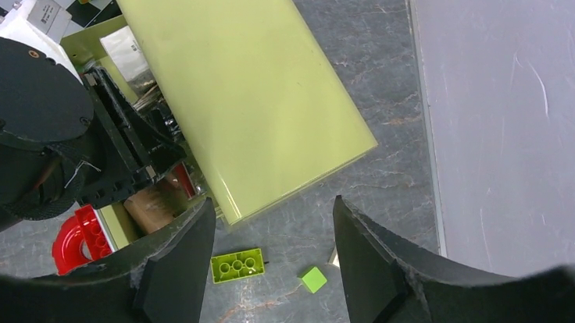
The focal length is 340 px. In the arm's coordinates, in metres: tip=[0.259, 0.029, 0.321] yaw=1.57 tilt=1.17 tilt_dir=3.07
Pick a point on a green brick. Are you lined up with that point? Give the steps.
Green brick: at (238, 264)
Going straight down, the gripper lands at: (239, 244)
Error right in the image: about -0.002 m
Error up in the image: about -0.026 m
Image right, in the arm's axes = (cos(yaw), sin(yaw)) = (cos(1.57), sin(1.57)) = (0.001, 1.000)
Image up, in the arm's axes = (-sin(yaw), cos(yaw)) = (-1.000, 0.001)
Move = error right * image right + error up * image up = -0.002 * (0.001, 1.000) + (-0.026) * (-1.000, 0.001) = (0.026, -0.002) m
Target = tip + move = (0.259, 0.029) + (0.026, -0.002) = (0.285, 0.027) m
Distance to move = sqrt(0.026^2 + (-0.002)^2) = 0.026 m
Lined up (within 0.02 m)? 0.026 >= 0.02, so no
